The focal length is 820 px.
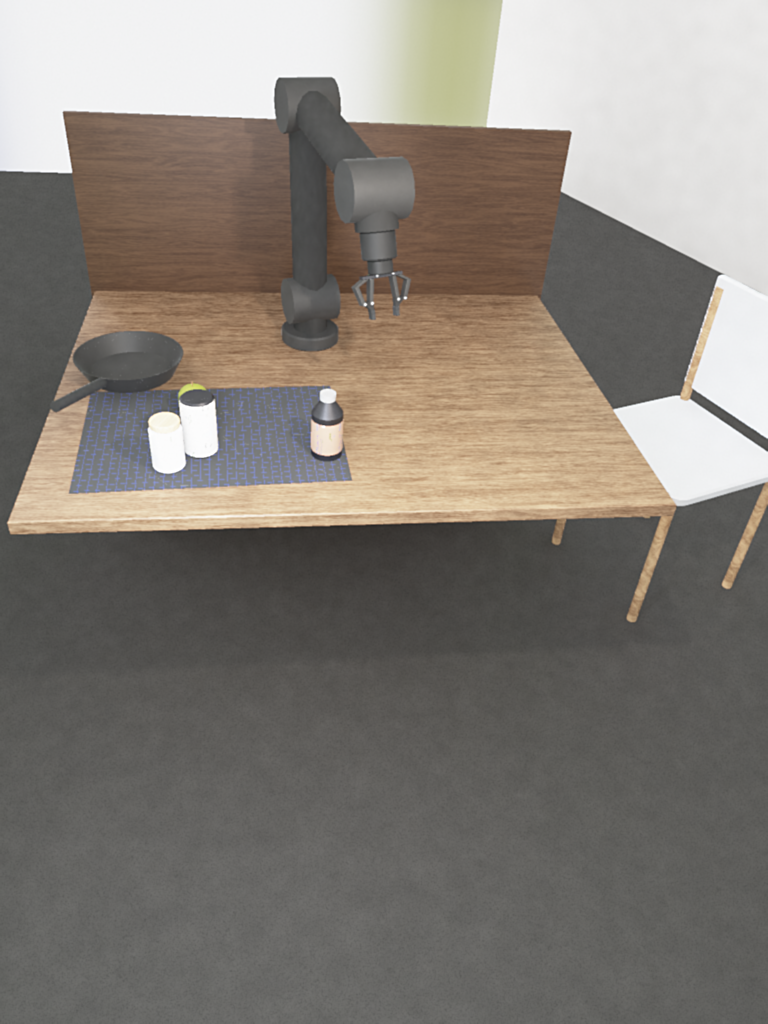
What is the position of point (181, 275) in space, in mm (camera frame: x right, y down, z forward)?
(-547, -638, 2208)

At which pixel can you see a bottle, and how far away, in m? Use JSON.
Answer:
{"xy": [327, 428], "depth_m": 1.583}

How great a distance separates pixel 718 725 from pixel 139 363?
5.582ft

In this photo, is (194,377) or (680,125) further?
(680,125)

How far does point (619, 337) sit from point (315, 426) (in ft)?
9.06

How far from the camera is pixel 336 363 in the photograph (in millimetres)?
1964

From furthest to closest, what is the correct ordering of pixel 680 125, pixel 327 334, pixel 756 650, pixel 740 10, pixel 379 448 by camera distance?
pixel 680 125 → pixel 740 10 → pixel 756 650 → pixel 327 334 → pixel 379 448

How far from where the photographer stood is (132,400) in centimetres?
176.8

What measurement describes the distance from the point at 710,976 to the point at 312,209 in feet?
5.91

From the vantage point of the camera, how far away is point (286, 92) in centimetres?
168.7

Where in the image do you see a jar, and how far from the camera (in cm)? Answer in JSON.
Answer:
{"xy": [166, 442], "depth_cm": 151.7}

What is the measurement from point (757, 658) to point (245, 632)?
56.79 inches

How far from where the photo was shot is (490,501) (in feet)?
5.12

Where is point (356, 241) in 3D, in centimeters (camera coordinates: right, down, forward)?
(-7.4, -73.1, 221.0)

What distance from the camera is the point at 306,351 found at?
200.3 cm

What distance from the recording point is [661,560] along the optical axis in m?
2.63

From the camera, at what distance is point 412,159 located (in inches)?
82.59

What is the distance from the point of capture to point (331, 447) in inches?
63.48

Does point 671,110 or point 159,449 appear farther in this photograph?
point 671,110
